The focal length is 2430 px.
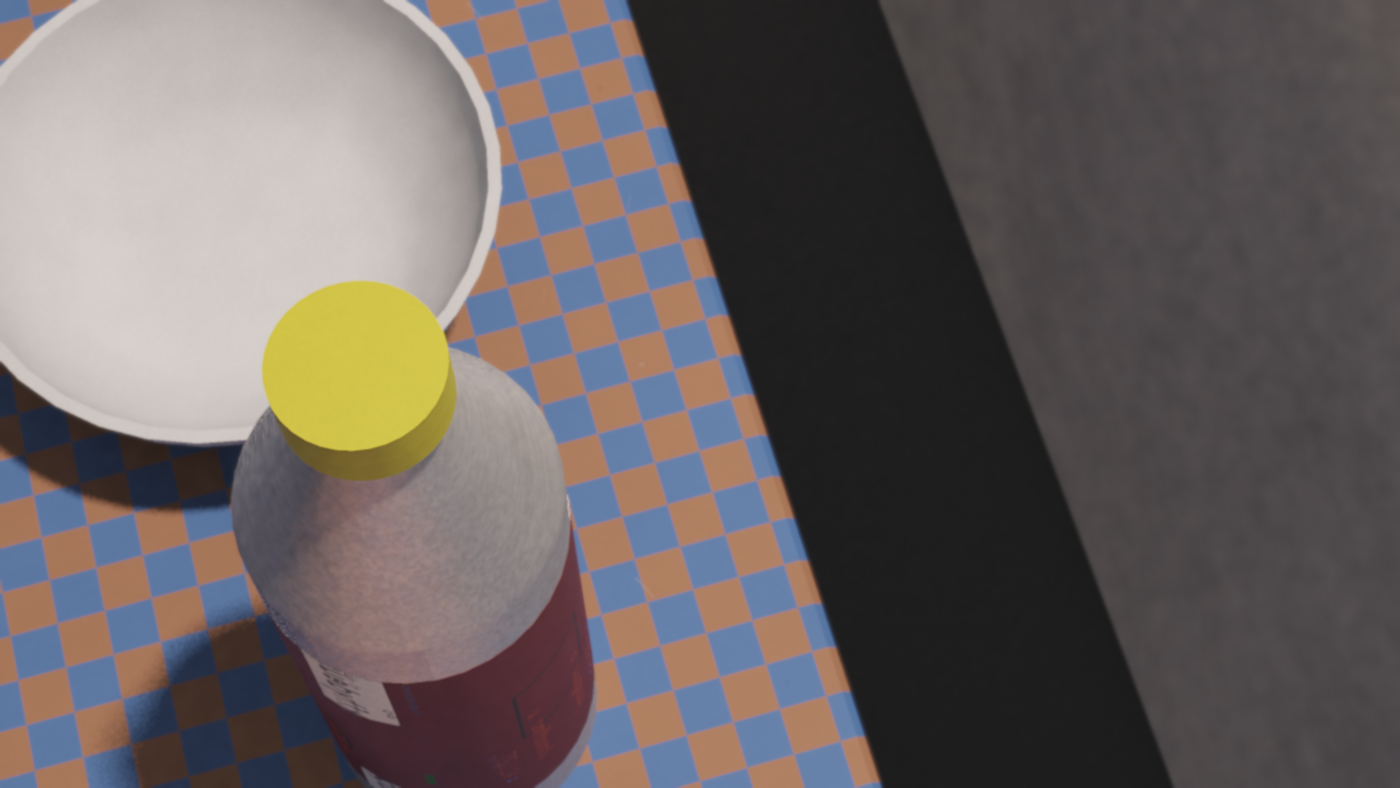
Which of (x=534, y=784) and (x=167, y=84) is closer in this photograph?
(x=534, y=784)

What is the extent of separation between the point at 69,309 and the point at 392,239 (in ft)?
0.261

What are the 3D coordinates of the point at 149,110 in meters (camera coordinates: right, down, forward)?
(-0.138, -0.071, 0.608)

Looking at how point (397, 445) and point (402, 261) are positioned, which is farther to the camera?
point (402, 261)

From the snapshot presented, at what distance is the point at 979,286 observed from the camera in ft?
4.174

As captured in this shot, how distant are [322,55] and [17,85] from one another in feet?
0.243

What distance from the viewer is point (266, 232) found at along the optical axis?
603mm

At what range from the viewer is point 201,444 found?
546mm

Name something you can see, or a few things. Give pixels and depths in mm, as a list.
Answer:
- bottle (416,548): 413 mm

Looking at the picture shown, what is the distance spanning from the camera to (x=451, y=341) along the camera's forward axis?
59.5 centimetres

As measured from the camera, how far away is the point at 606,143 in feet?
2.025

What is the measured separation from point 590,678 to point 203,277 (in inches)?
5.89

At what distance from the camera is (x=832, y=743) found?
553 mm

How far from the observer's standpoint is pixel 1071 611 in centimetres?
119.9

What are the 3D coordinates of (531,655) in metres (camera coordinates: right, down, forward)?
(-0.032, 0.050, 0.462)

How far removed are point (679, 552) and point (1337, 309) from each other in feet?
1.044

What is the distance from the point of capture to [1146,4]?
2.971 feet
